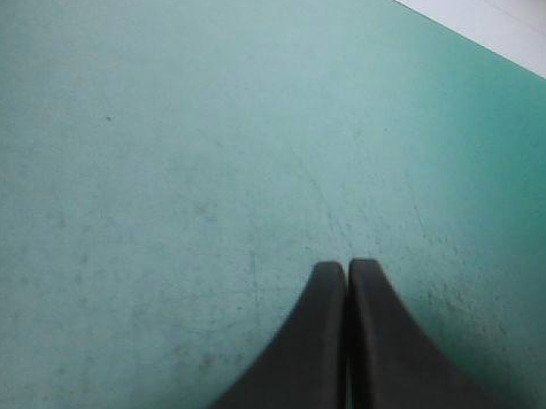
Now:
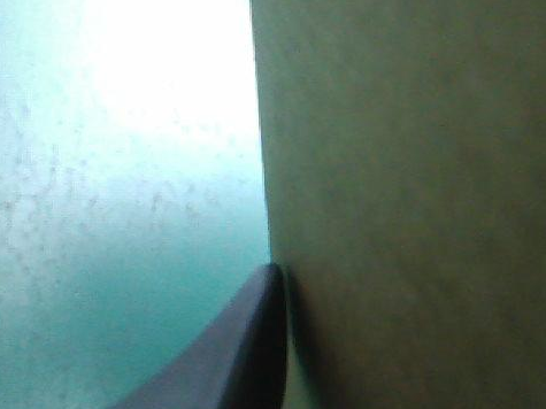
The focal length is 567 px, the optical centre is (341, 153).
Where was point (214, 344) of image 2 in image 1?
on the gripper
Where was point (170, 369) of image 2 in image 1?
on the gripper
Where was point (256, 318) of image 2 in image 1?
on the gripper
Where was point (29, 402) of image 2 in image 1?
out of view
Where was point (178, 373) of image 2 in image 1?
on the gripper
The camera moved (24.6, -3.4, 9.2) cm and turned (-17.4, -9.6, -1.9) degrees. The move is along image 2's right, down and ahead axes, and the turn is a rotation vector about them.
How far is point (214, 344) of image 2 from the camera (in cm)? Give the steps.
Match in image 1: it moves with the camera, so can't triangulate
Depth ~ 8.5 cm
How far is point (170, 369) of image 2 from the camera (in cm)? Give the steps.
Match in image 1: it moves with the camera, so can't triangulate
Depth ~ 7.8 cm
